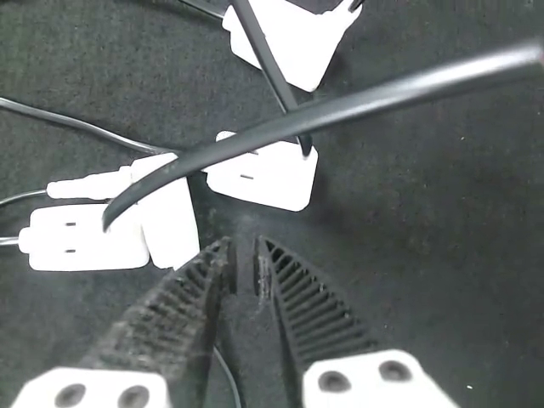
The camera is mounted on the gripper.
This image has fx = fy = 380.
Q: distance from camera to the spot at (25, 199) in mm?
A: 189mm
Q: How distant is the spot at (22, 106) from the spot at (130, 138) in mm?
A: 55mm
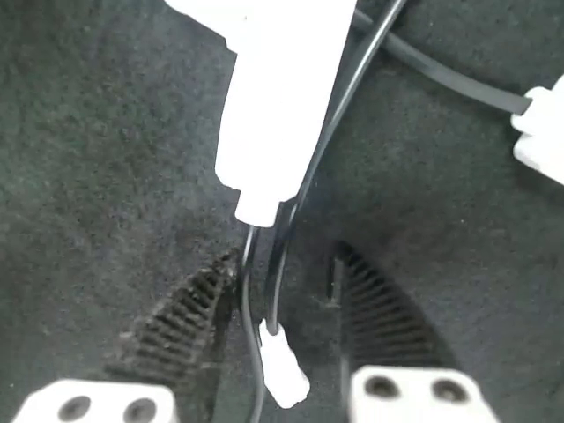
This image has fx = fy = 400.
Q: distance from camera to the spot at (282, 55) in mm?
A: 91mm
Q: How distant is the spot at (419, 211) from the spot at (532, 292) in mm?
A: 56mm
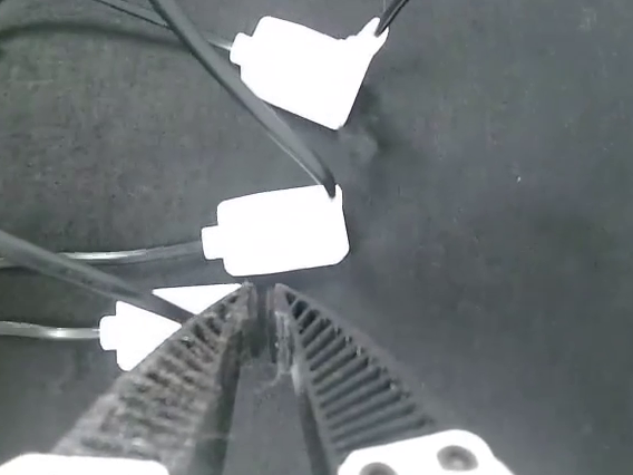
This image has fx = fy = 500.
Q: distance from camera to the spot at (280, 302) in mm?
A: 127mm
Q: How distant is the spot at (259, 172) from the spot at (157, 110) in mm?
A: 51mm
